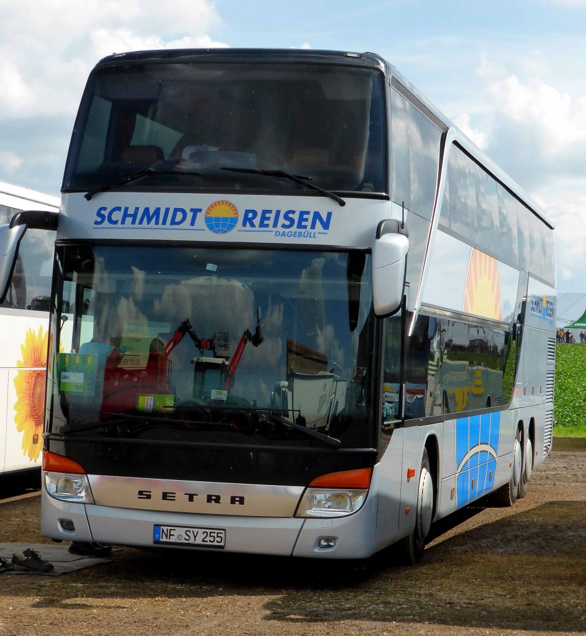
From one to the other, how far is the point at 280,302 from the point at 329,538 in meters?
1.79

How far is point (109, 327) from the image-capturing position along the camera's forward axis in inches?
328

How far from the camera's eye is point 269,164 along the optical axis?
851cm

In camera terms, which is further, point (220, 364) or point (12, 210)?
point (12, 210)

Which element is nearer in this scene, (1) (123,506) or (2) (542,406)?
(1) (123,506)

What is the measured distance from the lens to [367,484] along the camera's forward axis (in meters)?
8.09

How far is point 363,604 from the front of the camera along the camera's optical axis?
7.83 m

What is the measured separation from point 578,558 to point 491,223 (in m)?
4.35

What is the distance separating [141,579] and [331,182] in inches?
137

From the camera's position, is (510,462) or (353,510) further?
(510,462)

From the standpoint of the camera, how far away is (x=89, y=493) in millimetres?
8359

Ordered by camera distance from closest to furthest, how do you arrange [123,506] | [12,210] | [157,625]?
[157,625]
[123,506]
[12,210]

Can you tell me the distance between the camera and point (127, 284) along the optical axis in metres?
8.39

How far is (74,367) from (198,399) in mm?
1035

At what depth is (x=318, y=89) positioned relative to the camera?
8641mm

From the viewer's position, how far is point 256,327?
26.7 ft

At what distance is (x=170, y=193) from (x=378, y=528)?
10.0 ft

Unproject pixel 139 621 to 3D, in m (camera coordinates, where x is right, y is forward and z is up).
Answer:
(-0.99, 7.05, -1.96)

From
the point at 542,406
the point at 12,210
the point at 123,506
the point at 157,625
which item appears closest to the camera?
the point at 157,625

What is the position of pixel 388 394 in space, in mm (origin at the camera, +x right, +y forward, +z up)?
(747, 8555, -596)

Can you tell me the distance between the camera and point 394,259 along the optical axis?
7.71 m

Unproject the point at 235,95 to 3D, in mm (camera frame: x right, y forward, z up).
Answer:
(-459, 8719, 1778)

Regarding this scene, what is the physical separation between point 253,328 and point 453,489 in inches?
161
